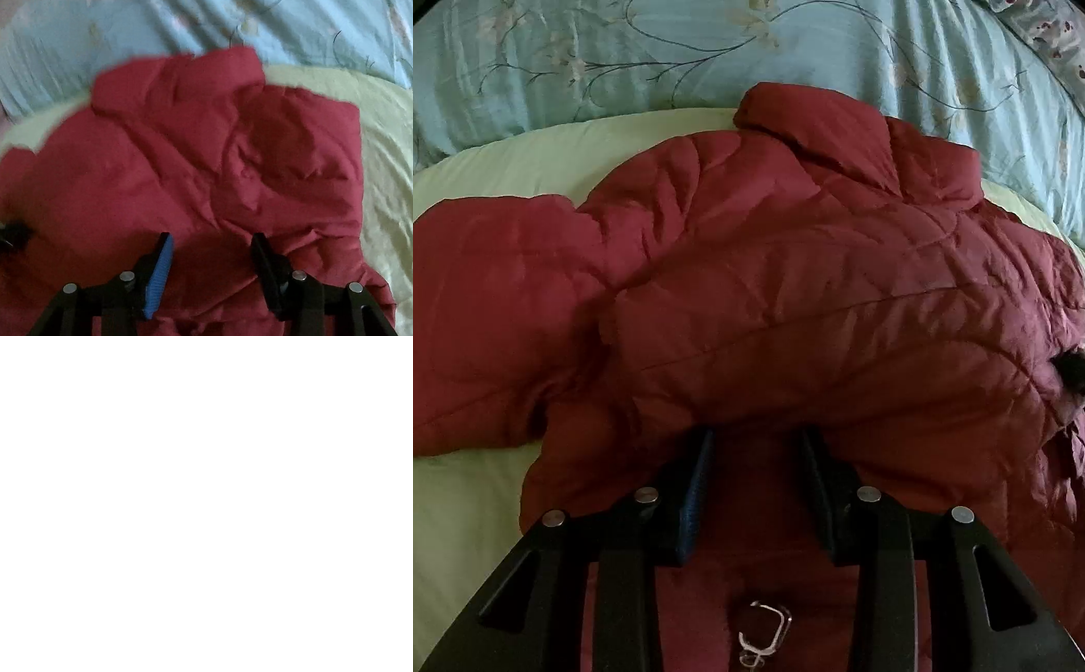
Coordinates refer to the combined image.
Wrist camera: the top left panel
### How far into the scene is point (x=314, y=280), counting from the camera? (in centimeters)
Roughly 7cm from the viewpoint.

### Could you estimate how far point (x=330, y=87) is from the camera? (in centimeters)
Point (x=330, y=87) sits about 25cm away.

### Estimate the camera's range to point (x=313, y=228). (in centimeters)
The depth is 12cm.

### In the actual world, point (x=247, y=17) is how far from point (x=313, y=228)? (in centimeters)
Somewhere around 32cm.

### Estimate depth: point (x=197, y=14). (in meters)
Roughly 0.26m from the viewpoint.

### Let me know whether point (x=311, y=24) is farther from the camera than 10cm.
yes

